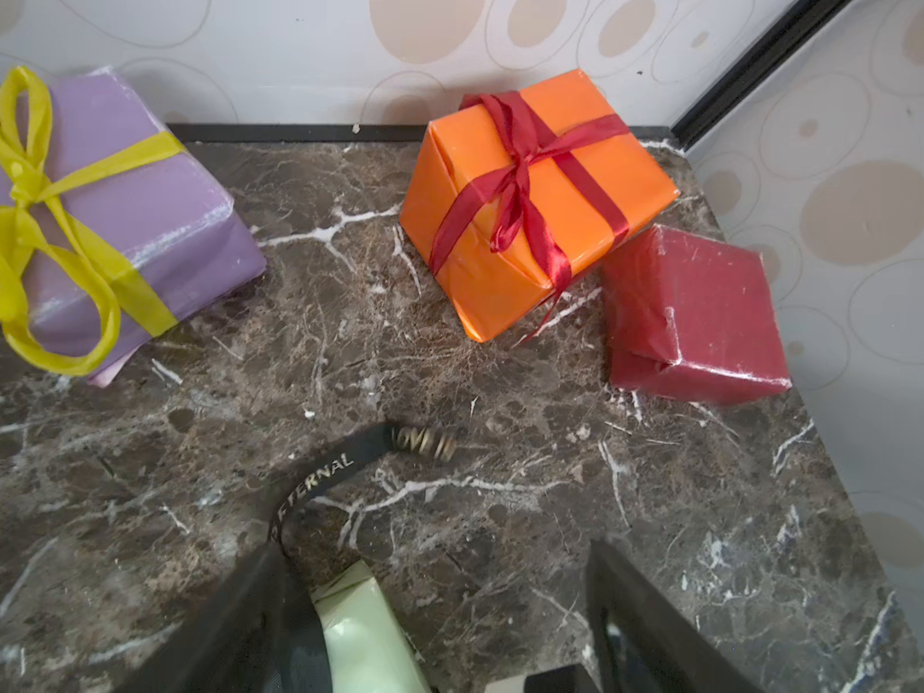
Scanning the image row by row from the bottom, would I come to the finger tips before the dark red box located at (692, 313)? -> yes
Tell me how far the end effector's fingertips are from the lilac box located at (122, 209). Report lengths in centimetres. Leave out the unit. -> 25.9
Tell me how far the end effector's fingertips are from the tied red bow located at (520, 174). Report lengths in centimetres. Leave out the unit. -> 24.2
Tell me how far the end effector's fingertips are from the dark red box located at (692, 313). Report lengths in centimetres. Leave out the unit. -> 33.7
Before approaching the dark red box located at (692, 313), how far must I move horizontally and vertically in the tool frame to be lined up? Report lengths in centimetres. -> right by 22.4; down by 4.0
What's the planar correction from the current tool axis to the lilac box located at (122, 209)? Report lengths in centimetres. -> left by 18.2; up by 5.2
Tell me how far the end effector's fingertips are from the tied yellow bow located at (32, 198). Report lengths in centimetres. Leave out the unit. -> 27.5
